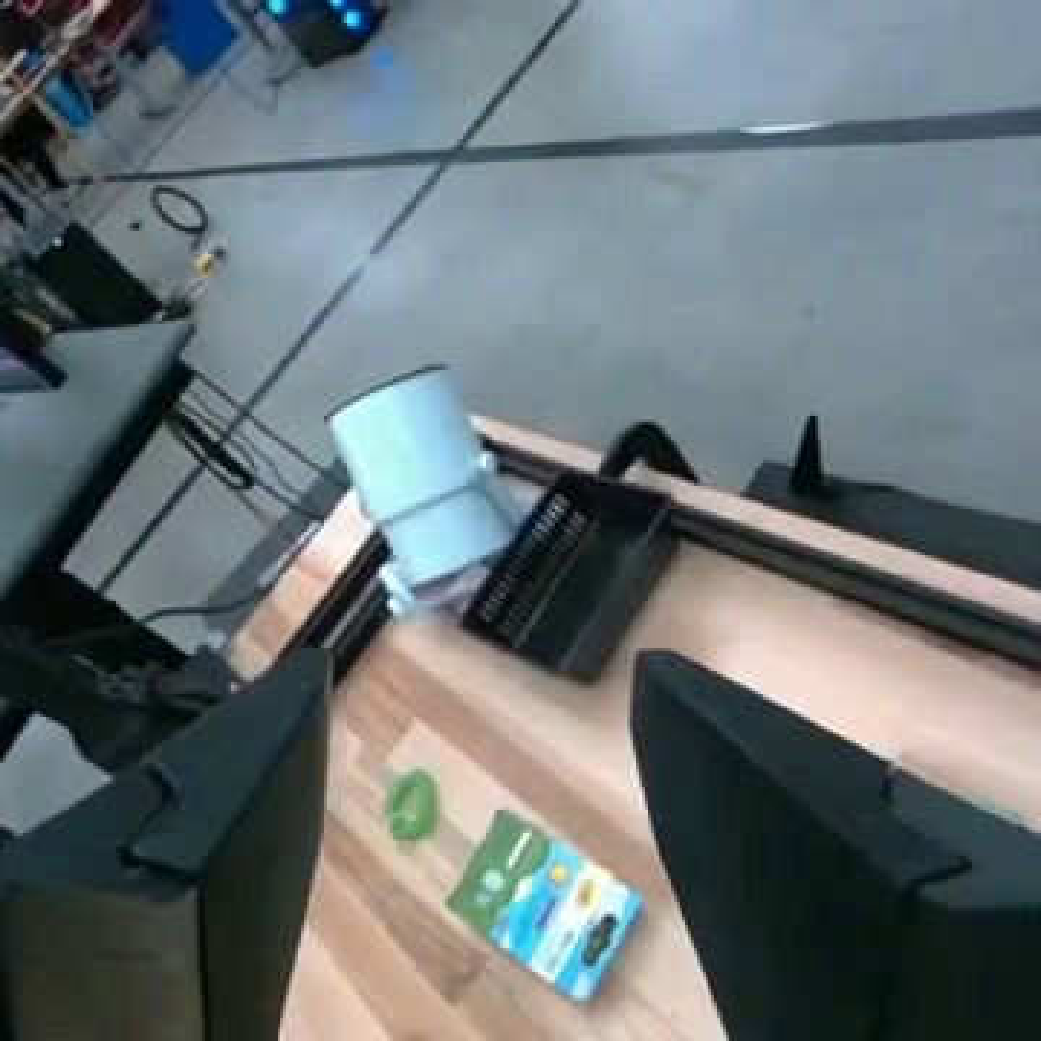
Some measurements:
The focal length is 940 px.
Does the white cylinder measure wider than 21 cm across? (yes/no)

no

Give me the depth of the white cylinder. Round it. Tell me briefly.

Close to 71 cm.

Length of the white cylinder (longest side)? Round it. Tell me briefly.

Best guess, 15 cm.

